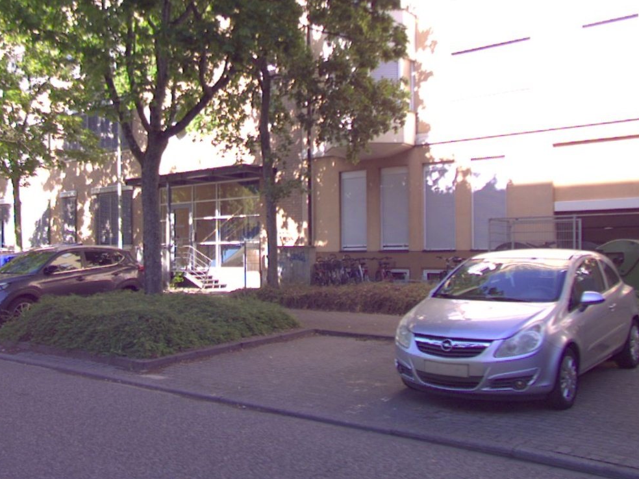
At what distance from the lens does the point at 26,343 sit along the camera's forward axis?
9.90 meters

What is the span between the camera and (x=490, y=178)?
59.8ft

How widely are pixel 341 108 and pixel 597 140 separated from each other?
258 inches

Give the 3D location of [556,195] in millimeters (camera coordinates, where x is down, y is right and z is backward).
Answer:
(-1066, 5839, -17316)

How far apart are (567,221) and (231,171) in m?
9.92

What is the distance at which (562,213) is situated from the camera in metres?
17.4

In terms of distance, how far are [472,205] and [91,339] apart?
39.7ft

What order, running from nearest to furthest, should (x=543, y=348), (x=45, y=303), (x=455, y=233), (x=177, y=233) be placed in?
1. (x=543, y=348)
2. (x=45, y=303)
3. (x=455, y=233)
4. (x=177, y=233)

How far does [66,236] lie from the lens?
28.5 metres

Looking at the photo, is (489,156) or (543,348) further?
(489,156)

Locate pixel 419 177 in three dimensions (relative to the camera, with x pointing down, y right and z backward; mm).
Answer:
(-1719, 2787, -19170)

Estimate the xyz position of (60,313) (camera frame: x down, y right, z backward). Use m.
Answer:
(1.15, -4.10, -9.78)

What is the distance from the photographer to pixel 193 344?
920cm

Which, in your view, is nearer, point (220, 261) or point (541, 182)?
point (541, 182)

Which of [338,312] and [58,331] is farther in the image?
[338,312]

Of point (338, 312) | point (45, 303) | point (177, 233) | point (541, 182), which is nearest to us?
point (45, 303)

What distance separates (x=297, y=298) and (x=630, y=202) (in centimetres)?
809

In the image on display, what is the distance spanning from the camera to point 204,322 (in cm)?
1002

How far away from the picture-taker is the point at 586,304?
23.2 ft

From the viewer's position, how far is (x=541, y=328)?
21.0 feet

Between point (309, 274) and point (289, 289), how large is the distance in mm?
761

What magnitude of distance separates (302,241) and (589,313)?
14753 mm

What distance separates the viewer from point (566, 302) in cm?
672
